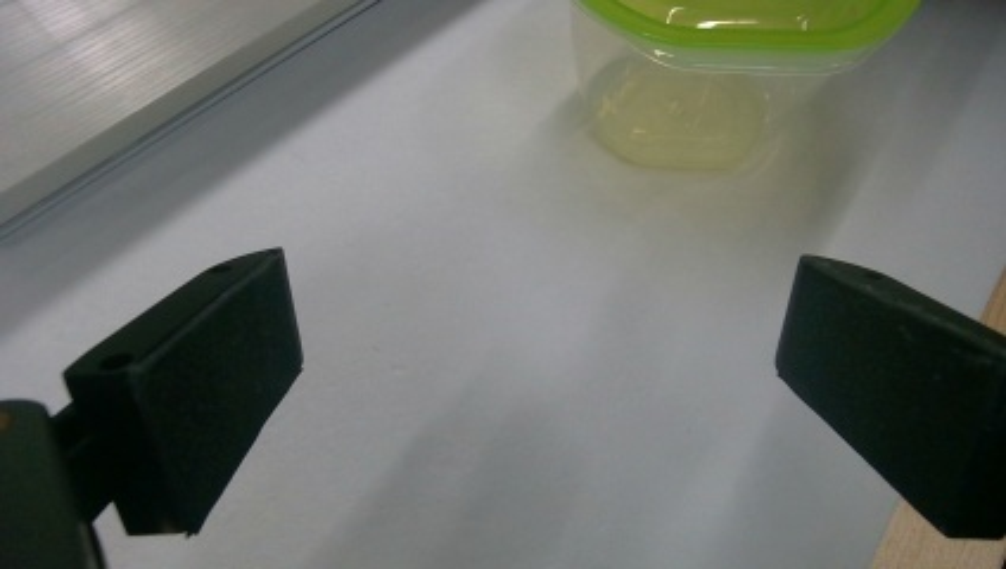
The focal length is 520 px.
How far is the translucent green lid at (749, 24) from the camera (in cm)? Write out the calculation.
Physical size ≈ 7.1 cm
Endpoints: (613, 24), (900, 24)
Size in the image = 900 − 613 = 287 px
Depth = focal length × physical size ÷ size in the image = 520 × 7.1 ÷ 287 = 12.9 cm
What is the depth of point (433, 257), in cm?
17.0
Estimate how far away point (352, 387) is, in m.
0.15
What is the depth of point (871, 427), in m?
0.07
